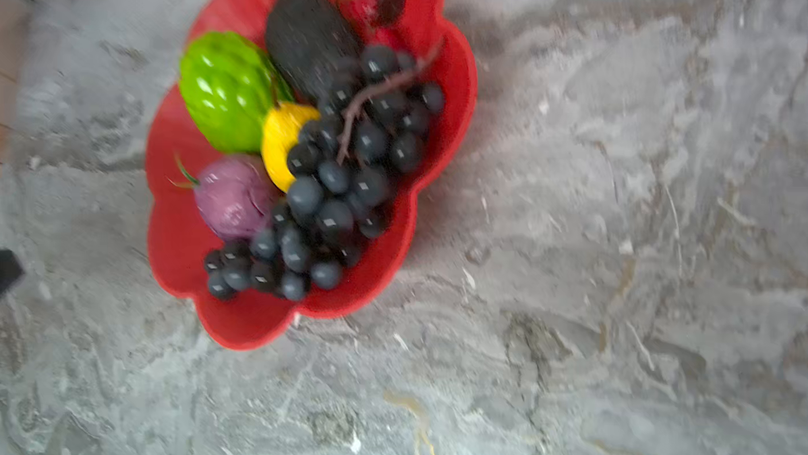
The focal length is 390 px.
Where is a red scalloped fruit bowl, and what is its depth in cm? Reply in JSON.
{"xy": [245, 322], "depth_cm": 23.3}
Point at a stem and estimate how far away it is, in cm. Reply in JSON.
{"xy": [398, 80], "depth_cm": 18.6}
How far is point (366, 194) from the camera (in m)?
0.192
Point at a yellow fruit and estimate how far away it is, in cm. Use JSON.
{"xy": [287, 116], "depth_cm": 22.0}
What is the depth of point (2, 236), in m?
0.503
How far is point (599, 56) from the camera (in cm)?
20.8
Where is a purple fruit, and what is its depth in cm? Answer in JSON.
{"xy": [238, 195], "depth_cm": 24.2}
